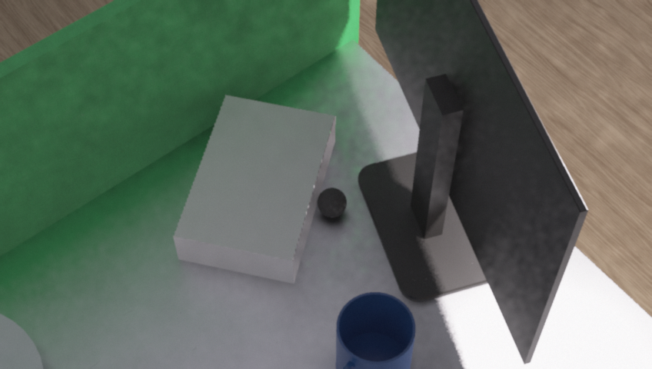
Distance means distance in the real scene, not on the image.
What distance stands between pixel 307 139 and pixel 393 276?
0.714ft

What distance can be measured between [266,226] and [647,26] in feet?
4.768

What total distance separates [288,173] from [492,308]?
31.7 cm

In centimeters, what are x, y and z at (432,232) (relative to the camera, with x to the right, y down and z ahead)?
(14.0, 6.3, 140.4)

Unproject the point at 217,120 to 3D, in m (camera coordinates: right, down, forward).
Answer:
(-0.147, -0.088, 1.459)

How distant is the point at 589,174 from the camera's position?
2.259 metres

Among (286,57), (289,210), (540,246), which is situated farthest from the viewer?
(286,57)

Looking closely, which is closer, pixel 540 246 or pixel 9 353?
pixel 540 246

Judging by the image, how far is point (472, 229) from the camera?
1.280 meters

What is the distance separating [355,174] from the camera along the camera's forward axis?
1.482 m

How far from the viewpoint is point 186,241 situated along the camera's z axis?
1361mm

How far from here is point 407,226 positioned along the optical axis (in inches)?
56.04

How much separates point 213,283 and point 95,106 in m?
0.272

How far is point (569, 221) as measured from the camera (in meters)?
0.973

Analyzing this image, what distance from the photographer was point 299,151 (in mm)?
1430

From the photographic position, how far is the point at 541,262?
3.520ft

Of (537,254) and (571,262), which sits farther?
(571,262)
